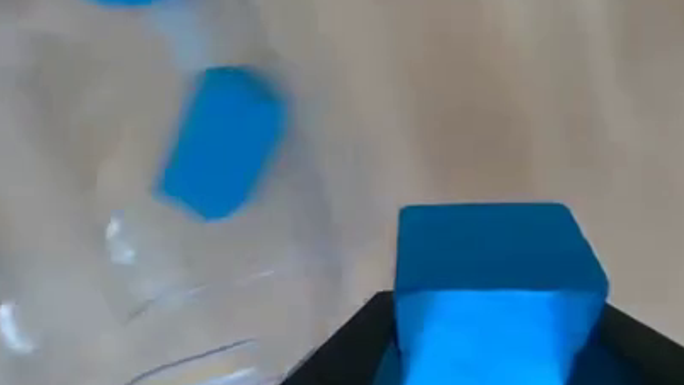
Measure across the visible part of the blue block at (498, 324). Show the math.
True size: about 3.0 cm
Edges: (397, 324), (596, 324)
Size in pixels = 596 - 397 = 199 px
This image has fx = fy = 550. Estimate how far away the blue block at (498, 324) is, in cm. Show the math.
Depth = focal length * true size / size in pixels = 550 * 3.0 / 199 = 8.3 cm
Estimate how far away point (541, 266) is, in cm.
8.2
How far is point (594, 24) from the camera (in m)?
0.227
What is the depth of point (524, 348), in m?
0.086
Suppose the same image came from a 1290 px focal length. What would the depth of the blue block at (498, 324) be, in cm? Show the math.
Depth = focal length * true size / size in pixels = 1290 * 3.0 / 199 = 19.4 cm
